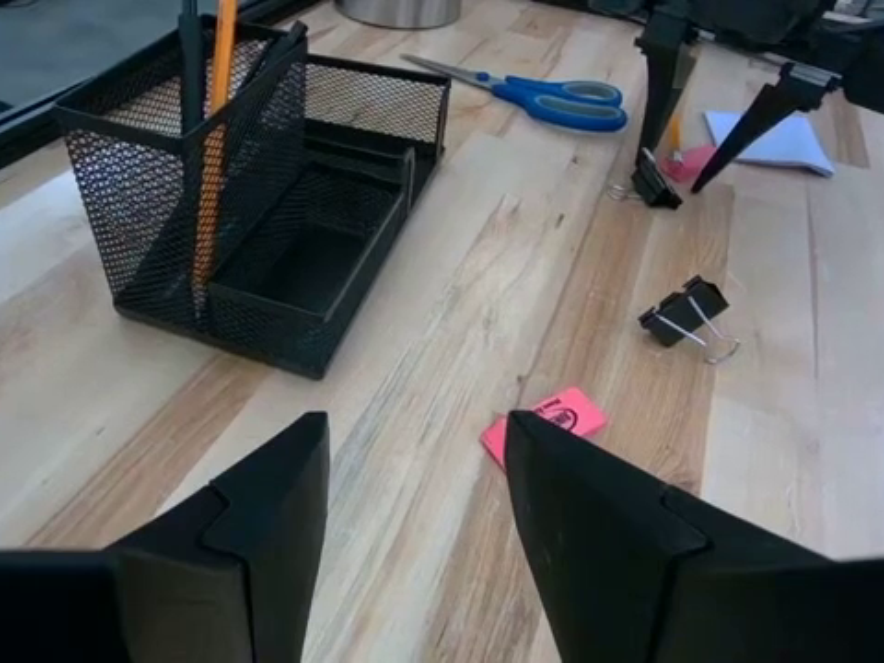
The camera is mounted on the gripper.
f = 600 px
Query: If the next step is grabbing the pink eraser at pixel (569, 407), which way, left or right in the camera image, should the gripper head?
Result: right
Query: From the camera's perspective, if the gripper moves sideways to knock the pink eraser aside, is the gripper side closest to the pink eraser its right or left?
Result: right
